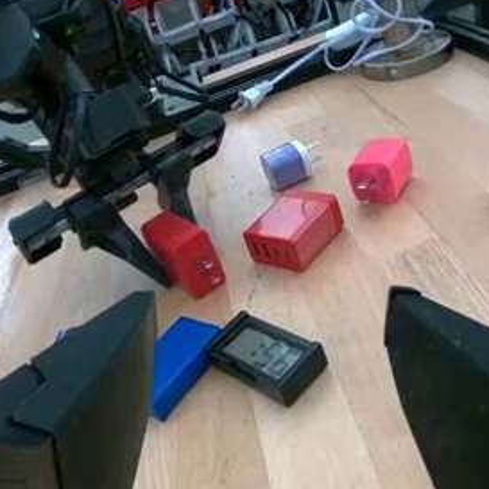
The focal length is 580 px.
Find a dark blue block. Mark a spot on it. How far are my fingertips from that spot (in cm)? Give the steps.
Where the fingertips would meet: pixel (269, 315), depth ≈ 10.9 cm
Dark blue block: pixel (181, 355), depth ≈ 33.2 cm
Forward = object depth − fingertip depth = 33.2 − 10.9 = 22.3 cm
Right of the fingertips ≈ -2.9 cm
Down from the fingertips ≈ 6.1 cm
Straight-line distance = √(forward² + right² + down²) = √(22.3² + (-2.9)² + 6.1²) = 23.3 cm
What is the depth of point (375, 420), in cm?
27.1
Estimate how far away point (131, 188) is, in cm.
43.4
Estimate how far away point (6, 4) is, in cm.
37.0
